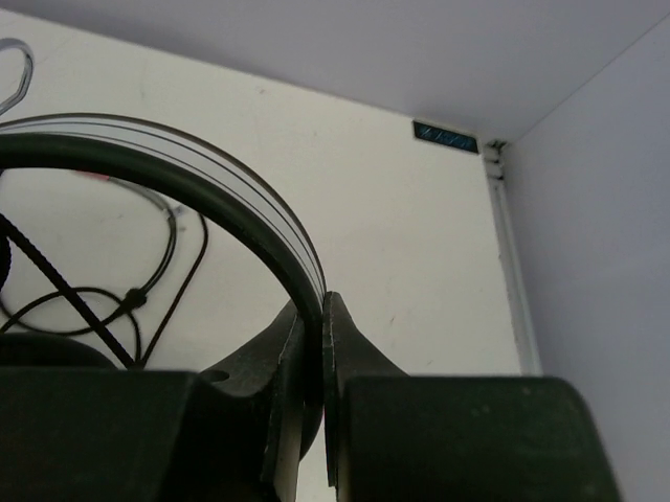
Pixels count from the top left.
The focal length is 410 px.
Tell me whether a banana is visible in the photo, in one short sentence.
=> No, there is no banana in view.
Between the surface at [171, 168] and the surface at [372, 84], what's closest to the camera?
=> the surface at [171, 168]
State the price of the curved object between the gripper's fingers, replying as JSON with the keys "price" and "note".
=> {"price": null, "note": "The price can't be told from the photo."}
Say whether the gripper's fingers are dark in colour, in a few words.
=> Yes, they are dark.
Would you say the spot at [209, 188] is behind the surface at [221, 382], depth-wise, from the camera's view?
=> yes
